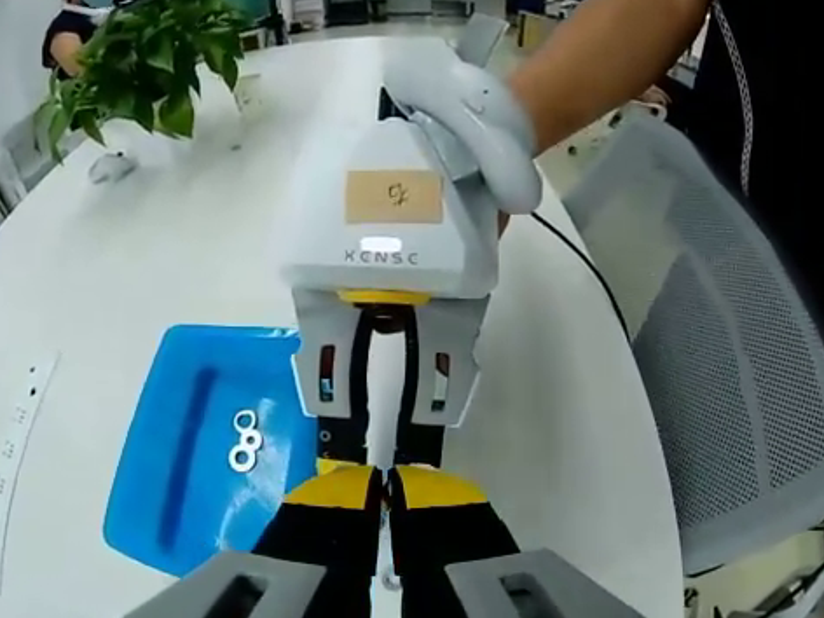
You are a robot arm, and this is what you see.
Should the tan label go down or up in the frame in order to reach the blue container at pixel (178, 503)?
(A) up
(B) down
B
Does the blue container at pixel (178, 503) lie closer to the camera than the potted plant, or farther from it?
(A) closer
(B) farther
A
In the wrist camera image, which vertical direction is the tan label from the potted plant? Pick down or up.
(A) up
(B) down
B
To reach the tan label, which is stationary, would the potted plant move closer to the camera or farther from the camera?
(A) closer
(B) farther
A
